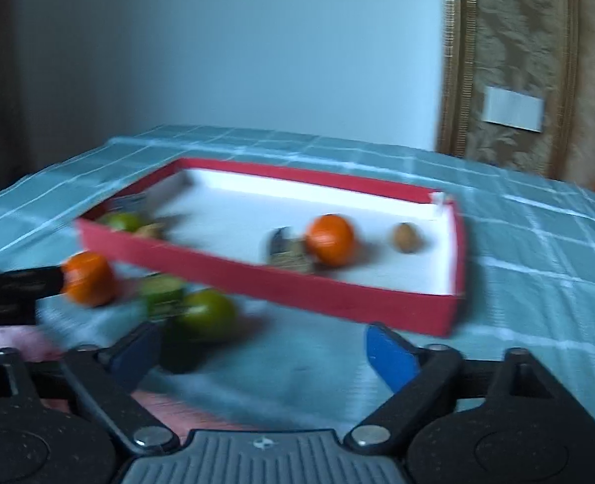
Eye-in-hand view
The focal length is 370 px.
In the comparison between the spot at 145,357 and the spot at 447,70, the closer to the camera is the spot at 145,357.
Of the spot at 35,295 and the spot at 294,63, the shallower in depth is the spot at 35,295.
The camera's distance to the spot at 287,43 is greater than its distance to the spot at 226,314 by 62 cm.
